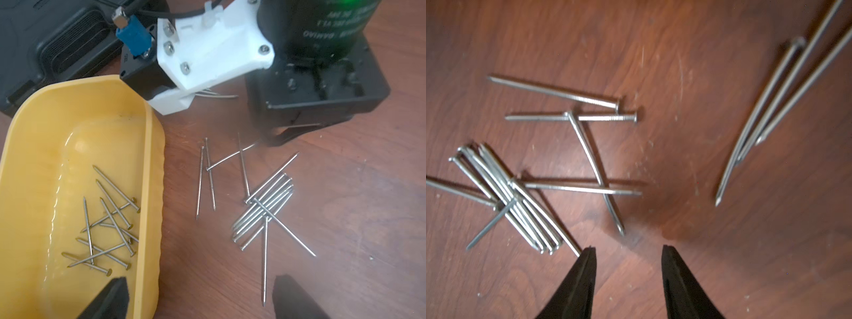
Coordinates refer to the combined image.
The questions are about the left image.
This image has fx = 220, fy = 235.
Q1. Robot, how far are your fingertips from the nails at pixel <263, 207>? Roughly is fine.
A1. 14 cm.

